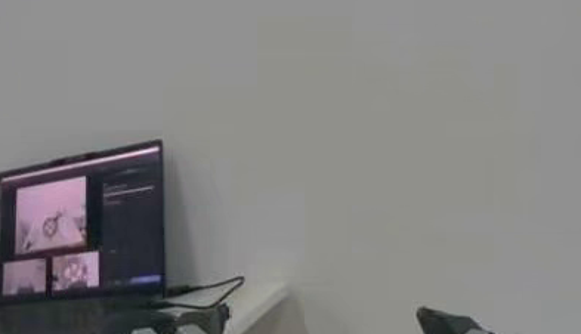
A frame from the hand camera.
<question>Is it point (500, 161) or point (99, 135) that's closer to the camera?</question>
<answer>point (500, 161)</answer>
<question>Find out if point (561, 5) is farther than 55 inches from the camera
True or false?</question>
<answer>false</answer>
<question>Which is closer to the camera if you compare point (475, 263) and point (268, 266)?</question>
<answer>point (475, 263)</answer>
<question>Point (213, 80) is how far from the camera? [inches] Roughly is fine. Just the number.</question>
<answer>31</answer>
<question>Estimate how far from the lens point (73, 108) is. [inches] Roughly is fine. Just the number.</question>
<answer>35</answer>
